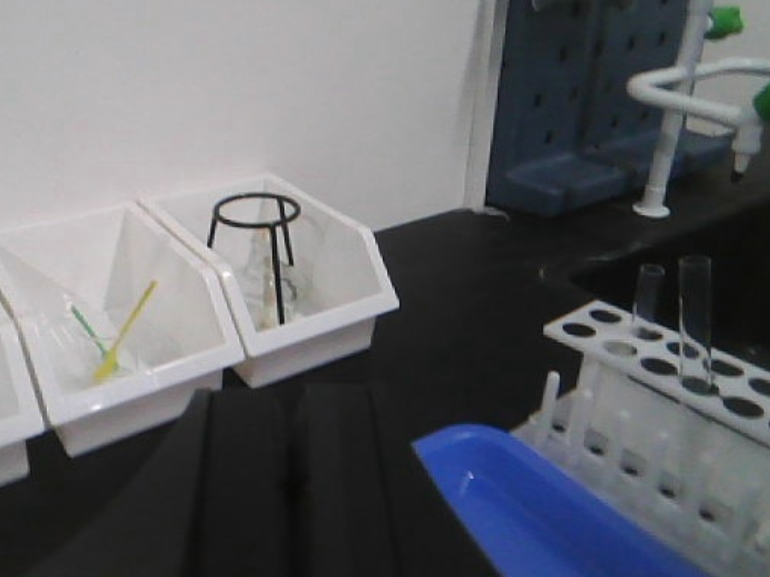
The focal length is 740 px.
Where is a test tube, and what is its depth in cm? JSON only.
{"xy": [693, 265], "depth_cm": 46.9}
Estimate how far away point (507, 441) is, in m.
0.534
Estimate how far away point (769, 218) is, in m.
1.031
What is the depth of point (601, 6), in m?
0.968
